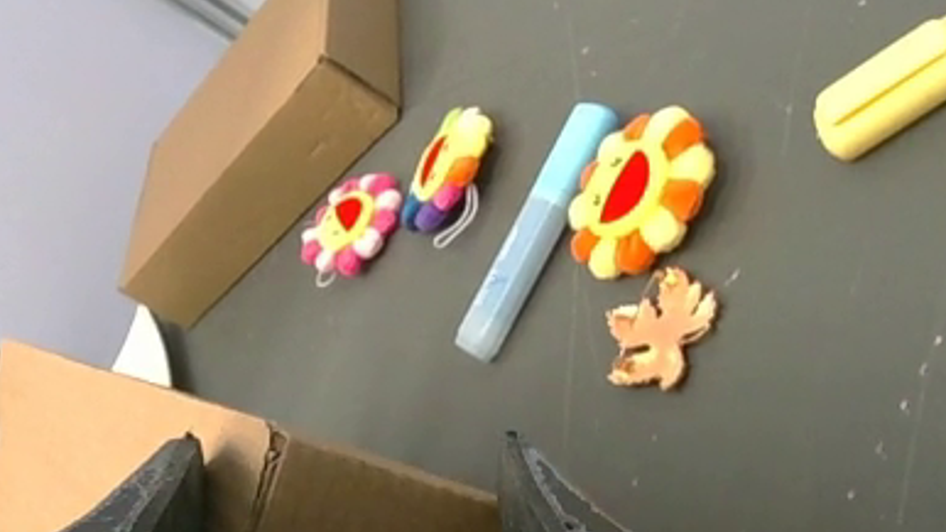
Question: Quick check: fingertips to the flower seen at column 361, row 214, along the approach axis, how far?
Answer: 32.2 centimetres.

